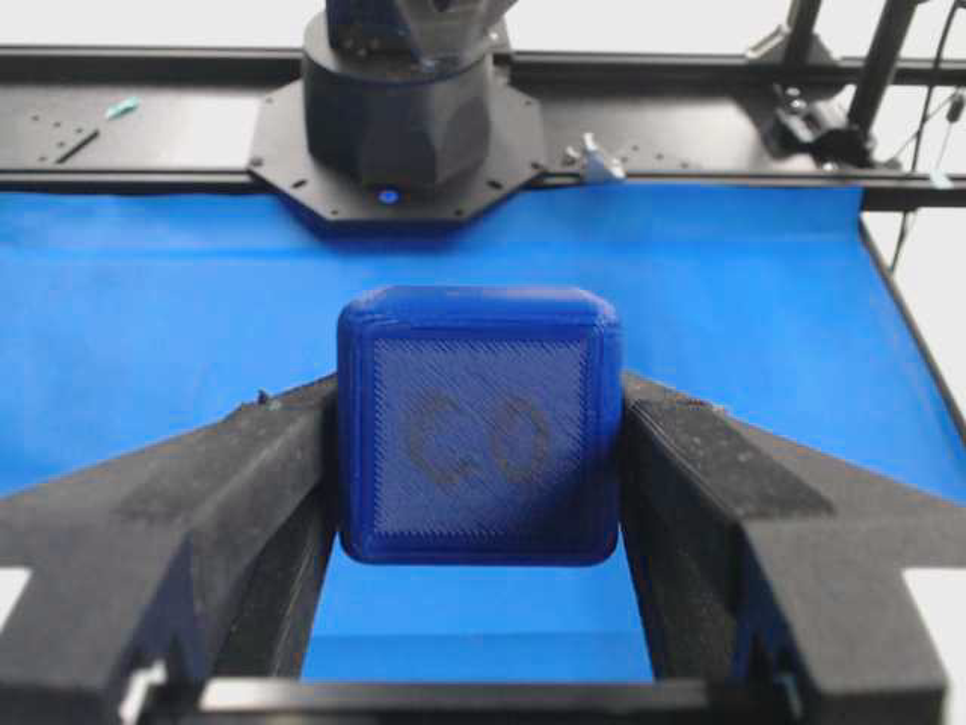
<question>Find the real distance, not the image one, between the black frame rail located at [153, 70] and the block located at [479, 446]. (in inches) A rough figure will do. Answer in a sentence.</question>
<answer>Between the black frame rail located at [153, 70] and the block located at [479, 446], the distance is 28 inches.</answer>
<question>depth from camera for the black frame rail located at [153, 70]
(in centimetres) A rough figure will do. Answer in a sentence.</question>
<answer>The distance between the lens and the black frame rail located at [153, 70] is 76 centimetres.</answer>
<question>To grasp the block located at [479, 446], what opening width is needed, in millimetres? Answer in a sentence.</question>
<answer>To fit around the block located at [479, 446], the fingers should spread 41 millimetres.</answer>
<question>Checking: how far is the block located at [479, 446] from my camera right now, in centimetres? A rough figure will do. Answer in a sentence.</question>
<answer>The block located at [479, 446] appears at a camera distance of 14 centimetres.</answer>
